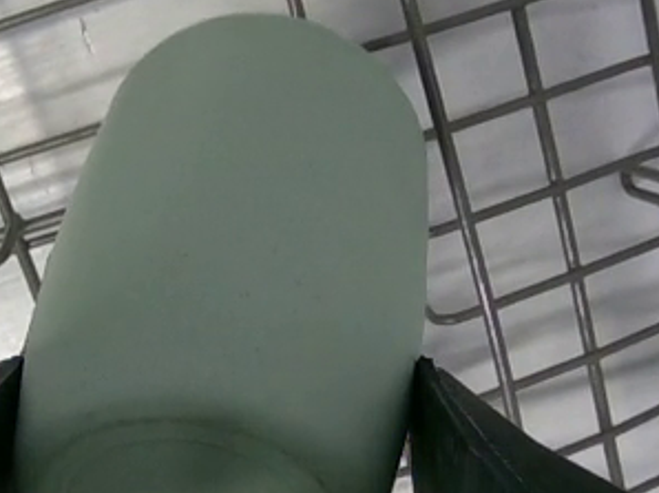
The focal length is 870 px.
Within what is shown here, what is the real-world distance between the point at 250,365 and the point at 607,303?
0.253 metres

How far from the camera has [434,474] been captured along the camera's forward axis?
12.6cm

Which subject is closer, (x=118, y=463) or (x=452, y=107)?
(x=118, y=463)

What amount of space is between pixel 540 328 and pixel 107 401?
25.3 centimetres

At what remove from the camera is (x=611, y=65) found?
313 mm

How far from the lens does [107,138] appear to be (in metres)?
0.155

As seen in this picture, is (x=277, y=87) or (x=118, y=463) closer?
(x=118, y=463)

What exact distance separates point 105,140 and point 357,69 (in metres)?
0.049

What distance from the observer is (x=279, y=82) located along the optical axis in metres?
0.154

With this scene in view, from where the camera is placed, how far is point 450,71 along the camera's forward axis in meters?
0.303

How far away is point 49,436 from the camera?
0.380 feet

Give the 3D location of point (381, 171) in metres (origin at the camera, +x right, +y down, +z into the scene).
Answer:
(0.009, -0.013, 0.154)

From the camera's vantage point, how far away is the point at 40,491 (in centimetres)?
11.9

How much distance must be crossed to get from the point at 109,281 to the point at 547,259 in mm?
236

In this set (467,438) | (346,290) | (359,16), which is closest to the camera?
(467,438)

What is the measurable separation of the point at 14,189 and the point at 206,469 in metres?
0.216

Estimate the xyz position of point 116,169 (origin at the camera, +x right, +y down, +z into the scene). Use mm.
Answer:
(-36, -13, 144)

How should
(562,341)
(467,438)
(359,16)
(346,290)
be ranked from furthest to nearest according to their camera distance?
(562,341)
(359,16)
(346,290)
(467,438)

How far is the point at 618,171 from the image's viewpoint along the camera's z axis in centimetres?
31.2

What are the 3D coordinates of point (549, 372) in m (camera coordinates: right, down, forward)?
(0.081, 0.047, 0.330)

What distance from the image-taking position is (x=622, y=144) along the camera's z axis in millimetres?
321

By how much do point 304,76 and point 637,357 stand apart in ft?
0.788

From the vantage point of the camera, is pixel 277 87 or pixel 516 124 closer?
pixel 277 87
